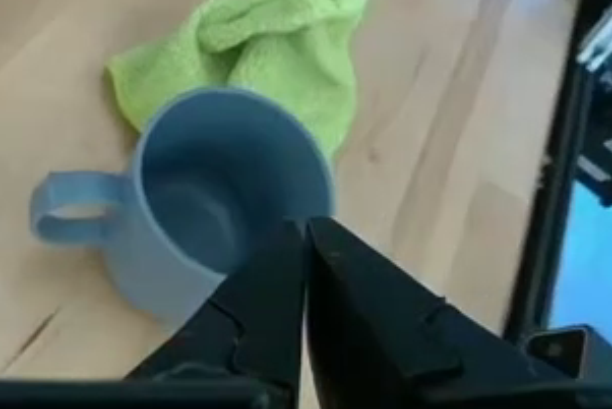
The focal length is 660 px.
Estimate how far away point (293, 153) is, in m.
0.30
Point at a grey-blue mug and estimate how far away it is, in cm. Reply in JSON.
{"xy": [218, 200], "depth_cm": 34.0}
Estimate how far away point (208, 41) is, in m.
0.37
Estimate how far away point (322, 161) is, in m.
0.29
